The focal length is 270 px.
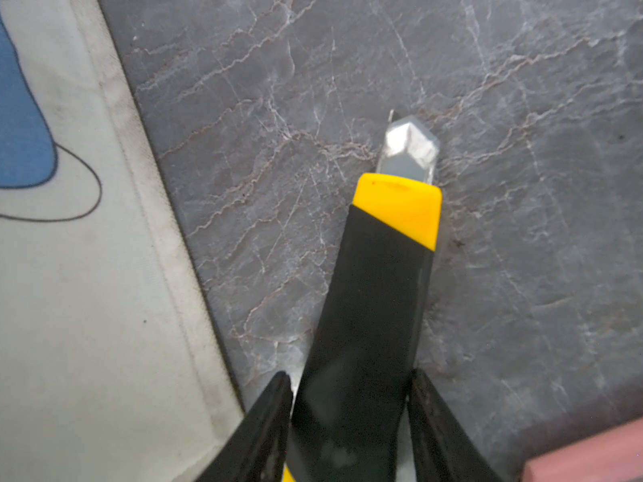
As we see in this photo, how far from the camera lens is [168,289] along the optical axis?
0.406 ft

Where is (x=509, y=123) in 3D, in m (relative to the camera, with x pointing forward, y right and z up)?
(0.085, 0.063, 0.037)

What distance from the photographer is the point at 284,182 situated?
110 millimetres

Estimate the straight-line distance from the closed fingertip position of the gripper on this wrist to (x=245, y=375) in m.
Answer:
0.045

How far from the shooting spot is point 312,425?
0.087m

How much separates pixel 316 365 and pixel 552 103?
0.111 meters

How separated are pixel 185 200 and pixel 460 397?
0.429 feet

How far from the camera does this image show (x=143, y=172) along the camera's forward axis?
127mm

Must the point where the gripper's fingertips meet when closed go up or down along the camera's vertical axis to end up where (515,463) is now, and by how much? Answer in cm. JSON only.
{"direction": "down", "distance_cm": 2.1}

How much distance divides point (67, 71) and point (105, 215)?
58 millimetres

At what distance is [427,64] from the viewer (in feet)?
0.303

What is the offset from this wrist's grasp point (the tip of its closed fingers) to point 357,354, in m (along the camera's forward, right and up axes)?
(-0.010, 0.003, 0.015)

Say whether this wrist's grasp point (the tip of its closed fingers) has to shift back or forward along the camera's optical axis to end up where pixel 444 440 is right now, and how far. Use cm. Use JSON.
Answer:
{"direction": "back", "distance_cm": 3.7}

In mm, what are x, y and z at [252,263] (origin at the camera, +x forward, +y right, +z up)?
(115, -28, -9)

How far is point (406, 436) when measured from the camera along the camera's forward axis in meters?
0.070

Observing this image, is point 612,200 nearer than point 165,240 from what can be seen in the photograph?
Yes

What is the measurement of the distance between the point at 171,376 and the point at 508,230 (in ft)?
0.456

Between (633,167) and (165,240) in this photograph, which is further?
(165,240)

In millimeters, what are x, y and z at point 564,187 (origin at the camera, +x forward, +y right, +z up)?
(80, 79, 16)

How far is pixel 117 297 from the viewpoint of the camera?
0.113 m

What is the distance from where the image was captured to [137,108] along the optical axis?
5.15 inches

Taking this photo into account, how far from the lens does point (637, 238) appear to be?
0.075 m

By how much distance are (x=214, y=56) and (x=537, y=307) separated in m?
0.153

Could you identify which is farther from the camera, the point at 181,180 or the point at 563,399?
the point at 181,180

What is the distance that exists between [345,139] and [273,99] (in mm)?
34
